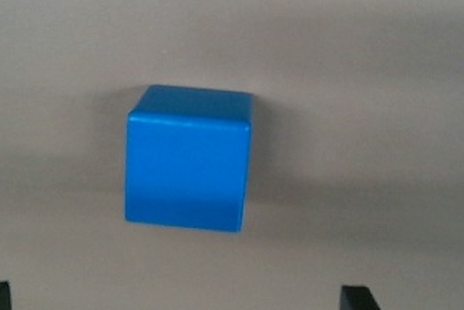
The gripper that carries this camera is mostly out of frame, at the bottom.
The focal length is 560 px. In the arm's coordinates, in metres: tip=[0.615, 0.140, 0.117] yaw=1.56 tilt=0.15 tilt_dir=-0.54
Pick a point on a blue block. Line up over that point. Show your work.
Blue block: at (188, 157)
Spot straight below the gripper: (202, 199)
Gap right in the image ≈ -0.006 m
Gap up in the image ≈ 0.019 m
Image right, in the arm's axes = (cos(yaw), sin(yaw)) = (cos(1.56), sin(1.56)) = (0.011, 1.000)
Image up, in the arm's axes = (-sin(yaw), cos(yaw)) = (-1.000, 0.011)
Move = gap right × image right + gap up × image up = -0.006 × (0.011, 1.000) + 0.019 × (-1.000, 0.011) = (-0.019, -0.006) m
Target = tip + move = (0.615, 0.140) + (-0.019, -0.006) = (0.596, 0.134) m
Distance to move = √((-0.019)² + (-0.006)²) = 0.01992 m
Lined up already (within 0.02 m)? 0.01992 < 0.02, so yes
